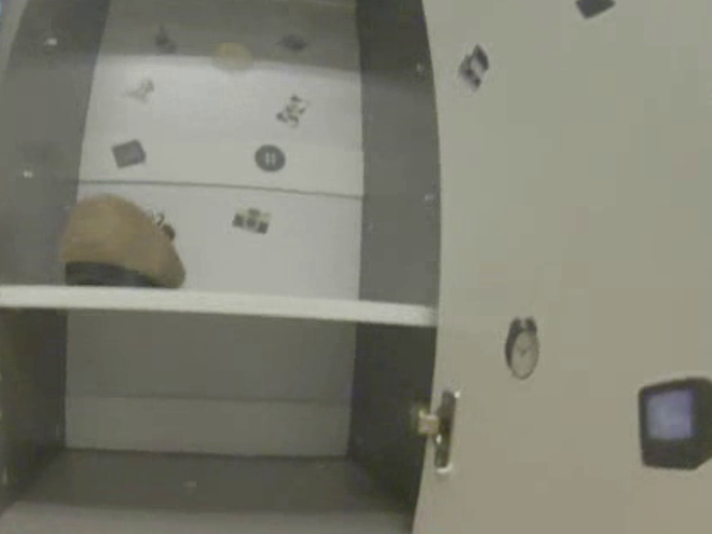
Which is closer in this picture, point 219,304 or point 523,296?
point 523,296

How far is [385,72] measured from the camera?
2.117 ft

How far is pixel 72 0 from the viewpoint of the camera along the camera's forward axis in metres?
0.482

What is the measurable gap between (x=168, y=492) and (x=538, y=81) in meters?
0.454

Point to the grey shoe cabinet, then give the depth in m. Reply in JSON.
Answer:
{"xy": [200, 215], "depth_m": 0.635}

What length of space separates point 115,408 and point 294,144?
0.424 m

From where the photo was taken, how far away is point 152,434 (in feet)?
1.827

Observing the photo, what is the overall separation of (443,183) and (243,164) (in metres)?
0.315

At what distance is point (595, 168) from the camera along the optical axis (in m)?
0.261

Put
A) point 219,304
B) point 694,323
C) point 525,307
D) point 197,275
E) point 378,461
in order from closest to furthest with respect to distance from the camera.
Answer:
point 694,323, point 525,307, point 219,304, point 378,461, point 197,275

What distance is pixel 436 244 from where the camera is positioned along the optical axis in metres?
0.476

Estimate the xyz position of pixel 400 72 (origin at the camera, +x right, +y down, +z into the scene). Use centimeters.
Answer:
(6.0, -25.1, 59.2)

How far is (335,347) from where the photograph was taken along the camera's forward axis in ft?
2.070

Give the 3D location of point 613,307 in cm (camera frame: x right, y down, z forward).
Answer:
(12.0, 1.4, 24.1)

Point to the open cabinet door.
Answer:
[702, 284]

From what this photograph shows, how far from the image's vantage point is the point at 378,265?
2.031ft

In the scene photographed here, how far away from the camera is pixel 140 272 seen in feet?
1.370

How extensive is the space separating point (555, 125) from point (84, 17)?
0.540 metres

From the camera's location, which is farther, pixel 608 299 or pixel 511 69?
pixel 511 69
